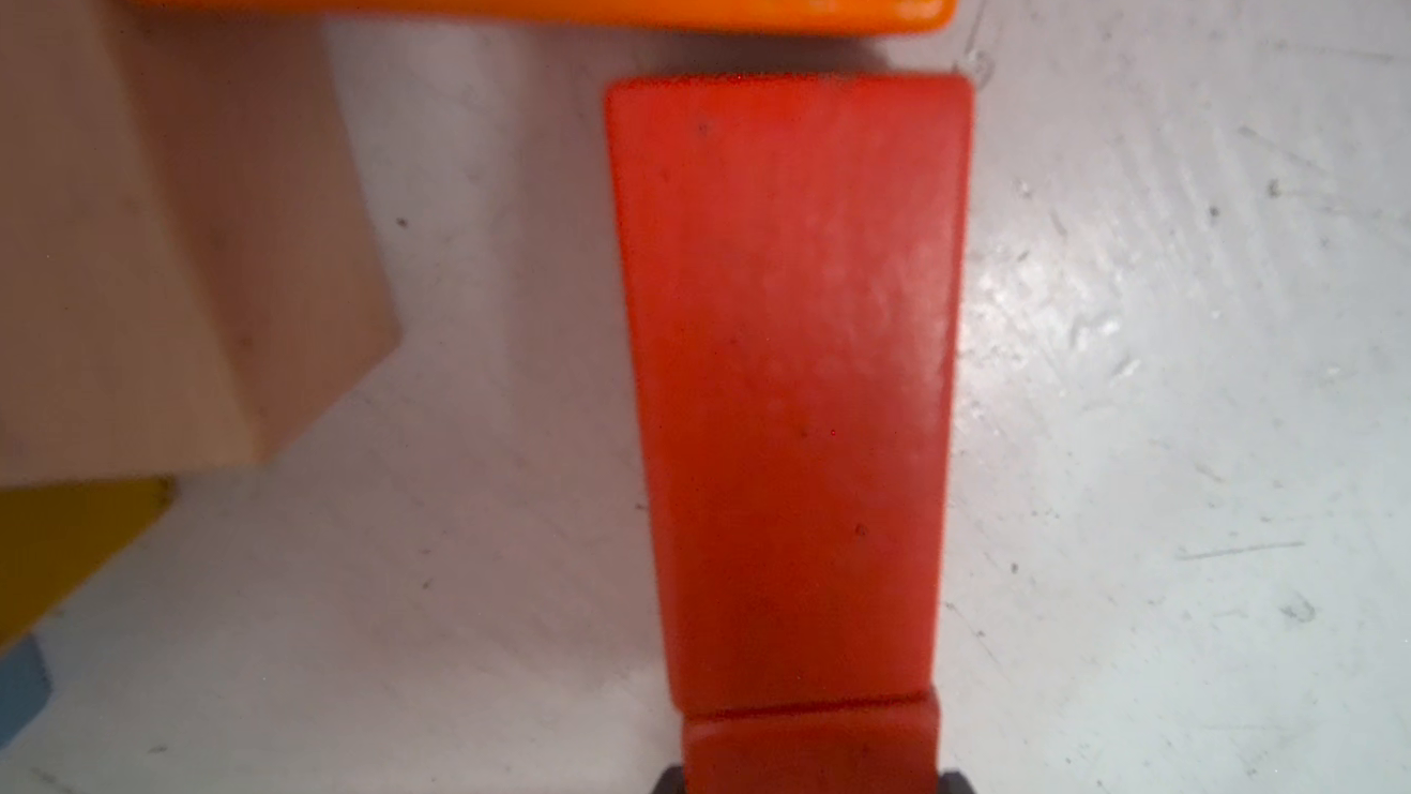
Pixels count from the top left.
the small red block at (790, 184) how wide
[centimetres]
~3 centimetres
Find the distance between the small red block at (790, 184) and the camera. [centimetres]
~6 centimetres
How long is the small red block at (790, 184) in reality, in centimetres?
~6 centimetres
